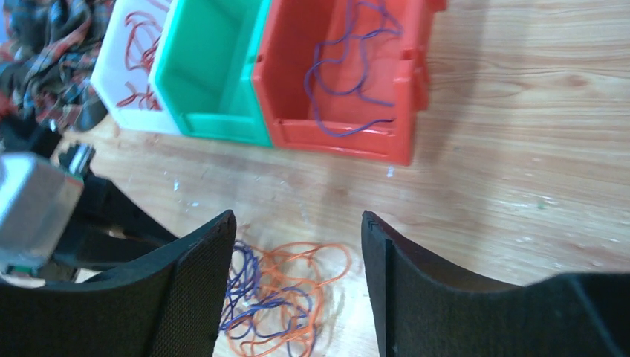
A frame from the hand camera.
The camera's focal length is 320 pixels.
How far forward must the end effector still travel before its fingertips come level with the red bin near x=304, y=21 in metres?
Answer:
0.202m.
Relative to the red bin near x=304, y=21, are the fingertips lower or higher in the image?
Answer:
Lower.
